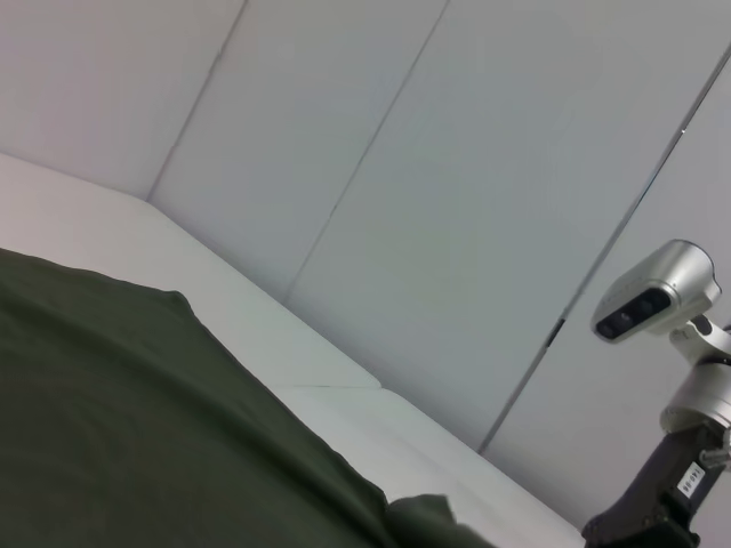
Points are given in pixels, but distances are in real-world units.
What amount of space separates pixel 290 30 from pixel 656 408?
0.772 m

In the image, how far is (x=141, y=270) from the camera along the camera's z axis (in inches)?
32.82

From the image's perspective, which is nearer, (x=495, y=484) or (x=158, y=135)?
(x=495, y=484)

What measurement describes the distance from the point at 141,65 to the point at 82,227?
0.329 m

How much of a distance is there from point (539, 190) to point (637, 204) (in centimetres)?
12.1

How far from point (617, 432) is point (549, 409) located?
0.081m

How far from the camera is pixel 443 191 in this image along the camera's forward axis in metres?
0.974

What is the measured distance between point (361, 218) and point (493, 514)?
477 mm

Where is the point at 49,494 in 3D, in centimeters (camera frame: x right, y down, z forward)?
(-16.3, 11.4, 37.1)

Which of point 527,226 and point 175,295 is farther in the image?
point 527,226

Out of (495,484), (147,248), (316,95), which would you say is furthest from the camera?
(316,95)

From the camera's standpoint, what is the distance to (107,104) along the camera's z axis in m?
1.055

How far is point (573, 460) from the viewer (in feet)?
2.778

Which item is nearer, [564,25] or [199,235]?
[564,25]

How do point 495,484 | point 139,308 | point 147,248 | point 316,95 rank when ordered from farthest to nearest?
point 316,95, point 147,248, point 495,484, point 139,308

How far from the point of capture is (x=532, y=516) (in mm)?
766

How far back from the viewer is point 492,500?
29.31 inches

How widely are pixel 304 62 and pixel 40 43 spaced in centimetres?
37.7

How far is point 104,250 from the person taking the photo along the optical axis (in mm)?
825

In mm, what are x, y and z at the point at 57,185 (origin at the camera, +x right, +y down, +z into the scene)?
(-420, -131, 980)

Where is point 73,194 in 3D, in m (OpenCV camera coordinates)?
(-0.398, -0.119, 0.981)

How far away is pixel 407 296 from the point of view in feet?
3.209

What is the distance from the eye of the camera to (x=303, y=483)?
523 millimetres
